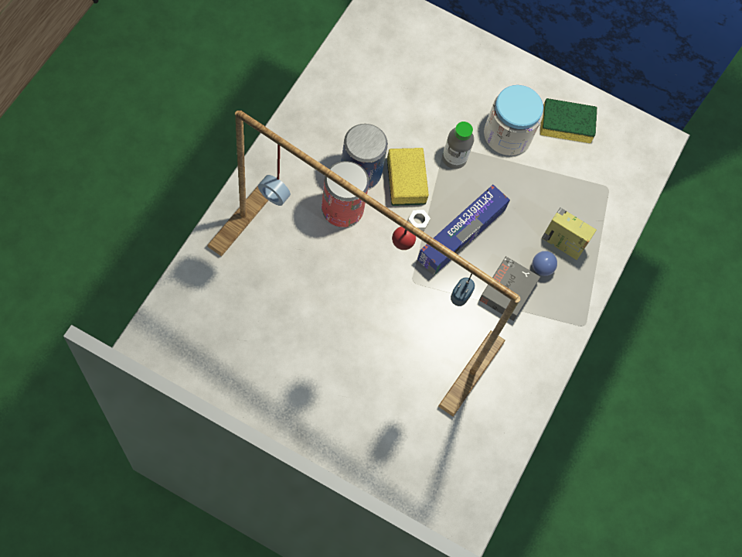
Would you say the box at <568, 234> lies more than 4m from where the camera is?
No.

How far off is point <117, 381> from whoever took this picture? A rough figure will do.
1.6m from the camera.

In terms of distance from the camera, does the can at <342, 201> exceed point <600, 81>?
No.

